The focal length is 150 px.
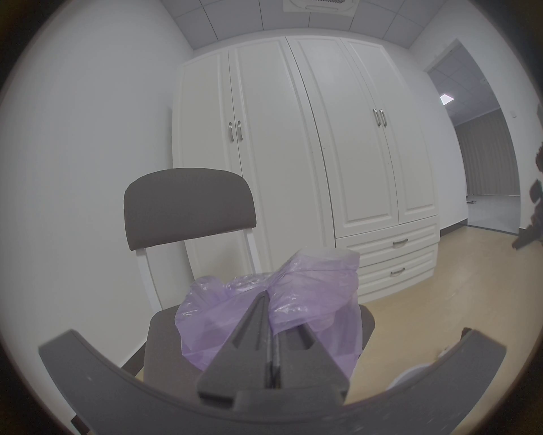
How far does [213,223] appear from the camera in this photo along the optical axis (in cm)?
40.0

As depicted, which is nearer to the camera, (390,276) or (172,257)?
(390,276)

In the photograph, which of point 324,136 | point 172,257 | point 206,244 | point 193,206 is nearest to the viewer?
point 193,206

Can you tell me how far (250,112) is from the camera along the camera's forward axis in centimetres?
64.9

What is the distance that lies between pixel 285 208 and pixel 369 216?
0.434 metres

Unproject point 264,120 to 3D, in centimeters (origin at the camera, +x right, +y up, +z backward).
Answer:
(-3.7, 48.6, -65.0)

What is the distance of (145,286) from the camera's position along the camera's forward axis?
0.281 metres

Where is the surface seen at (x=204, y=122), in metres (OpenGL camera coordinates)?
(-0.365, 0.521, -0.669)

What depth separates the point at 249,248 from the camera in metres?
0.491

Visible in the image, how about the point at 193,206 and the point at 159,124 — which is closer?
the point at 193,206

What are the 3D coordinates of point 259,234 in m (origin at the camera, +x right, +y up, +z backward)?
(-0.059, -0.080, -0.707)

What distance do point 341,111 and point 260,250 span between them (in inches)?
32.88

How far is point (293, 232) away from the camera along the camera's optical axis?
69.6cm

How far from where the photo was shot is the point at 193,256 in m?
0.744

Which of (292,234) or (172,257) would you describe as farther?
(172,257)

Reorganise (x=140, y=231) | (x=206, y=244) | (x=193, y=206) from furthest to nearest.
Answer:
(x=206, y=244) > (x=193, y=206) > (x=140, y=231)

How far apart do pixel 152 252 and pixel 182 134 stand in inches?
27.57

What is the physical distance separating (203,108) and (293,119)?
510mm

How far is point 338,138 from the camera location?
0.635m

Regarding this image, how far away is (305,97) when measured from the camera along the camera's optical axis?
621 mm

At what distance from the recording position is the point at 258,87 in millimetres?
630

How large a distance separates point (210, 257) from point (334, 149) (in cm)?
84.1

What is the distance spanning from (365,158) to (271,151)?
0.480 metres
